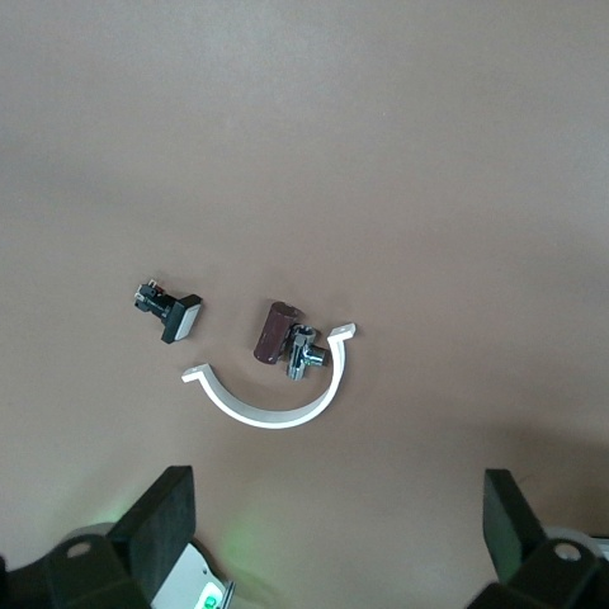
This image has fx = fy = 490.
### Before grasping the white curved clip @ (270, 419), should you move the gripper right? Write 1 for yes and 0 for no.
0

### Compute the distance along the gripper's forward axis from the finger tips to the white curved clip @ (270, 419).
38.0 cm

